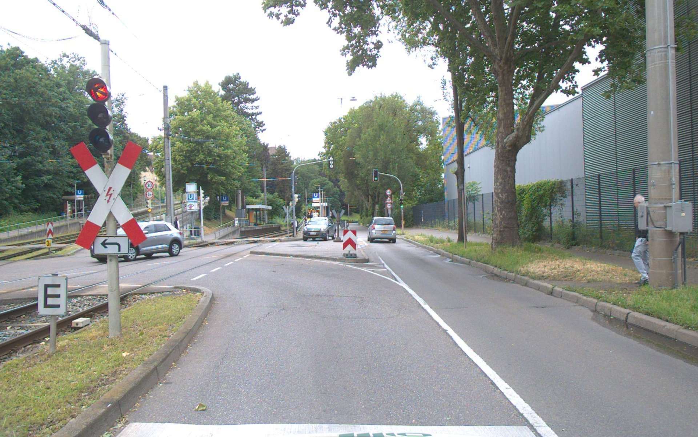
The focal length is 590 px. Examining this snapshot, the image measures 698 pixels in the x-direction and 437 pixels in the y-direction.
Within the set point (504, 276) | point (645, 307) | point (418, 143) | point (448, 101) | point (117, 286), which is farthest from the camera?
point (418, 143)

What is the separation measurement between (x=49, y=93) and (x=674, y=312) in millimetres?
76866

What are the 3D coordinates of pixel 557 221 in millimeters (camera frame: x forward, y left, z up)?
(25097, -8654, -257)

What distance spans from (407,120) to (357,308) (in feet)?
212

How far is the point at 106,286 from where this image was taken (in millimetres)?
14342

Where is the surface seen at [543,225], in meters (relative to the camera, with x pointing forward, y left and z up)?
(27.45, -8.82, -0.48)

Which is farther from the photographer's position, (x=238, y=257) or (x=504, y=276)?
(x=238, y=257)

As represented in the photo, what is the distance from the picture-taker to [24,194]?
6383cm

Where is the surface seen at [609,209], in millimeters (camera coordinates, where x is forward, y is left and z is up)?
(20229, -8783, 170)

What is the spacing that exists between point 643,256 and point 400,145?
55.6 metres

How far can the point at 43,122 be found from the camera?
214 ft

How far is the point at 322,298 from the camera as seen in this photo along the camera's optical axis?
1133cm

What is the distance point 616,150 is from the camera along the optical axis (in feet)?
84.4

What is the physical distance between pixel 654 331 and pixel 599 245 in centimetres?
1328

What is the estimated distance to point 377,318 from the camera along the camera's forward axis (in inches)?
362

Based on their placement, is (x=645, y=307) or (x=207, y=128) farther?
(x=207, y=128)

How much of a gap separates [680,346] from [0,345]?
31.1ft

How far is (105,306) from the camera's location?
11096 mm

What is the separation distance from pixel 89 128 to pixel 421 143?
42.4 metres

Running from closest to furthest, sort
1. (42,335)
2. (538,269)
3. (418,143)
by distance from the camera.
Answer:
1. (42,335)
2. (538,269)
3. (418,143)

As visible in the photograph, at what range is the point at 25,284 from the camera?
622 inches

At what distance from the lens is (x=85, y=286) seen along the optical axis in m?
14.4

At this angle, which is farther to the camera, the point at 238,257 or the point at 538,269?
the point at 238,257
